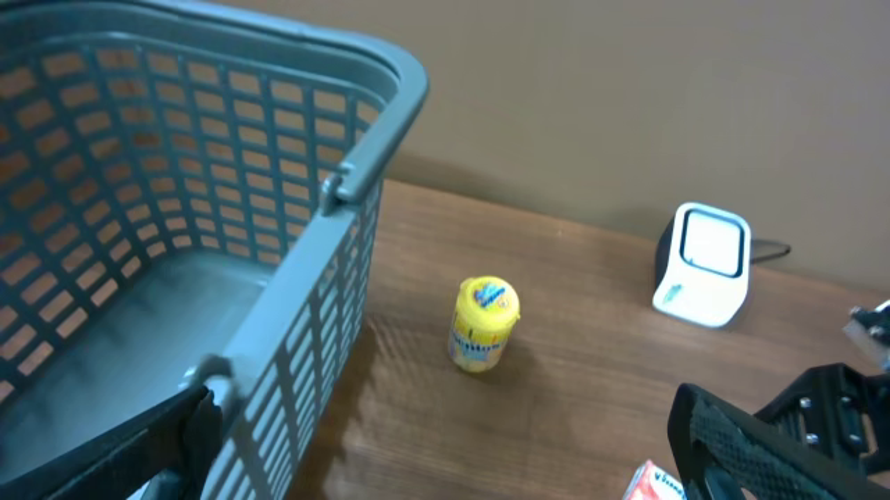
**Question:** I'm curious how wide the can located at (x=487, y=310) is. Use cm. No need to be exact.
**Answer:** 5 cm

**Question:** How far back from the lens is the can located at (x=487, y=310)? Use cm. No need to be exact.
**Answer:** 39 cm

